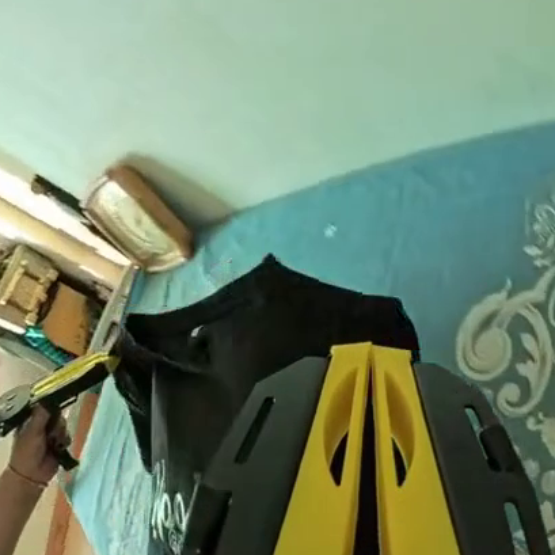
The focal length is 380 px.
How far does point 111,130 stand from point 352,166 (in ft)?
2.246

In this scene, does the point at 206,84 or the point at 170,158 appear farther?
the point at 170,158

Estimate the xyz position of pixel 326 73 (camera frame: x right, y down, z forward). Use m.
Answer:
(0.069, -0.361, 0.637)

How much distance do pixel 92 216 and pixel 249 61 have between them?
39.65 inches

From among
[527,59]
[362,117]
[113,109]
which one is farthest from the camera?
[113,109]

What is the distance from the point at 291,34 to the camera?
1.941 ft

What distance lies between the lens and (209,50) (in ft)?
2.231

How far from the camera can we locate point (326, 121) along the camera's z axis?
735mm

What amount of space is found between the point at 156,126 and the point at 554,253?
0.925m

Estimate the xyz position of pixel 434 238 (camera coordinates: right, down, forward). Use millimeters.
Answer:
(233, -66, 546)

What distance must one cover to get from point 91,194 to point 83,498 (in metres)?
1.072

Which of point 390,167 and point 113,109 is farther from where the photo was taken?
point 113,109

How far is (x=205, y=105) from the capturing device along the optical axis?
821mm

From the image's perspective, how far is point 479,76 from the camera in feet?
1.656

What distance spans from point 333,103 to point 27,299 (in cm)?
280.3

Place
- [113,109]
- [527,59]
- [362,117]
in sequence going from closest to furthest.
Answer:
[527,59], [362,117], [113,109]

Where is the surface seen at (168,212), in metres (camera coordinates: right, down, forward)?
(-0.356, -0.218, 1.256)

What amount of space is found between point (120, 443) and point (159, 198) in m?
0.777

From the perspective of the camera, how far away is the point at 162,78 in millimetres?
784

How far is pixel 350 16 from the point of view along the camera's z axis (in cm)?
52.1

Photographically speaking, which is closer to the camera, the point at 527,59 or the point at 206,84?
the point at 527,59

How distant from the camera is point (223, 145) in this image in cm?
92.9

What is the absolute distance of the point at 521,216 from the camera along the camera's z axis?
1.471 feet
